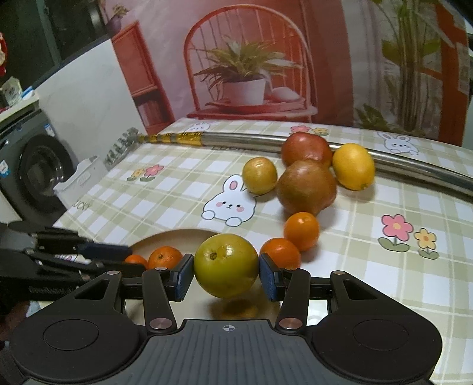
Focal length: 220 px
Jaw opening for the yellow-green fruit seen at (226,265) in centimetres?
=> 4 cm
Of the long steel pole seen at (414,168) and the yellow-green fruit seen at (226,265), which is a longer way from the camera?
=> the long steel pole
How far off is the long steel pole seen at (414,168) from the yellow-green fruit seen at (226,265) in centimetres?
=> 29 cm
